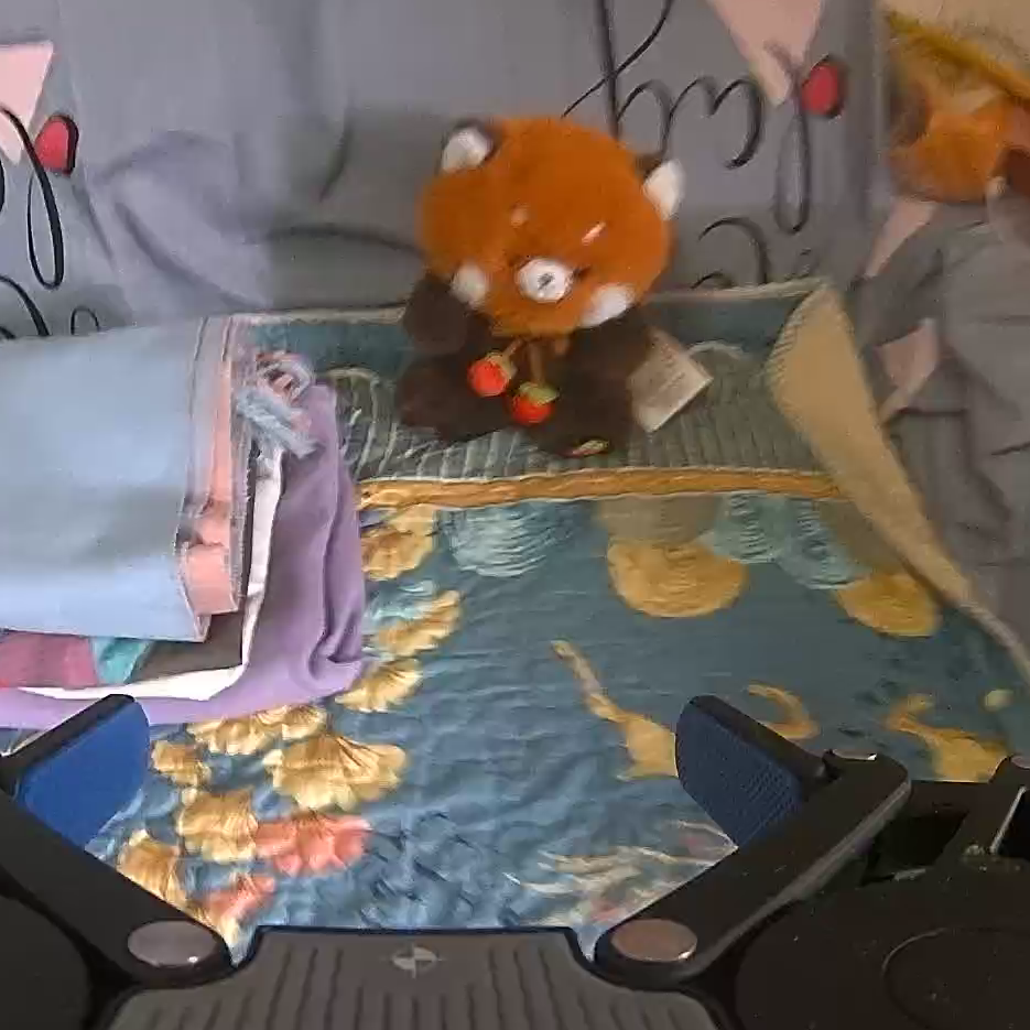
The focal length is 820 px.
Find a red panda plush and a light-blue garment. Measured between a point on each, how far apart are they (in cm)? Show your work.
Red panda plush: pixel (545, 224), depth ~ 43.3 cm
Light-blue garment: pixel (13, 483), depth ~ 38.4 cm
Gap in the image plane ~ 31.3 cm
Depth gap = 43.3 - 38.4 = 4.9 cm
Straight-line distance = sqrt(gap in the image plane**2 + depth gap**2) = sqrt(31.3**2 + 4.9**2) = 31.7 cm
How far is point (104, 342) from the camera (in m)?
0.450
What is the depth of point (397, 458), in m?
0.537
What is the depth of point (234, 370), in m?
0.438
